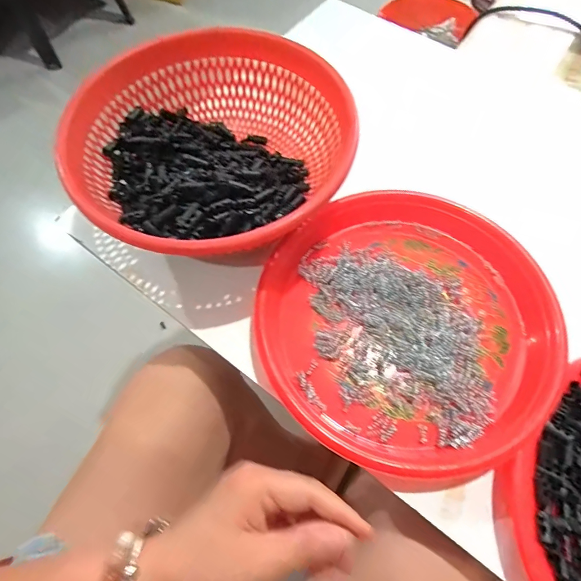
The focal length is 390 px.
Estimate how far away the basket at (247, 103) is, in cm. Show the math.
Edges: (55, 141), (358, 141)
Real size ≈ 29.5 cm
Size in the image = 358 - 55 = 303 px
Depth = focal length × real size / size in the image = 390 × 29.5 / 303 = 38.0 cm
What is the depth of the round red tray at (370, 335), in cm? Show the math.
Edges: (252, 341), (567, 341)
Real size ≈ 28.3 cm
Size in the image = 567 - 252 = 315 px
Depth = focal length × real size / size in the image = 390 × 28.3 / 315 = 35.0 cm
